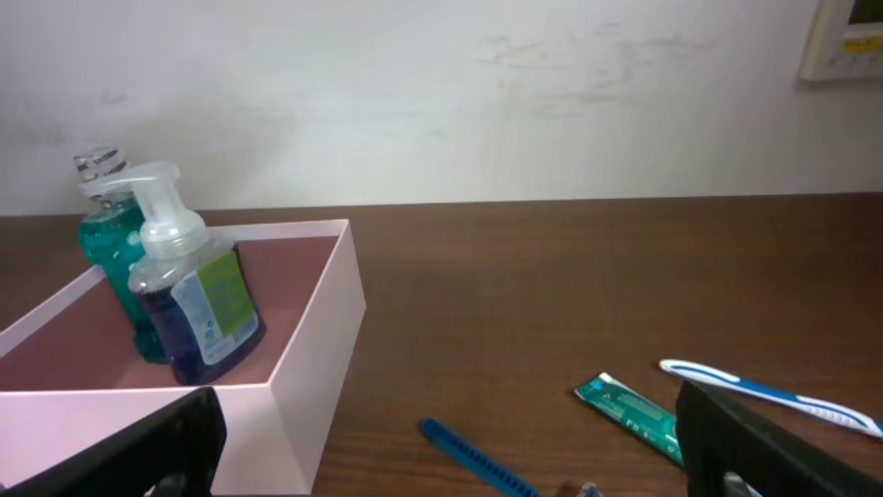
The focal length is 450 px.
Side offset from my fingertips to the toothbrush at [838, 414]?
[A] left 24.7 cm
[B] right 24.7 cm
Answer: B
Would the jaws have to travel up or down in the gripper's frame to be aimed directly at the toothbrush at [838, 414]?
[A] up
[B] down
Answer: B
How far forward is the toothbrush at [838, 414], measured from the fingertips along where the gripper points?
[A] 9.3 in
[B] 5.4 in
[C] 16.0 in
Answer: B
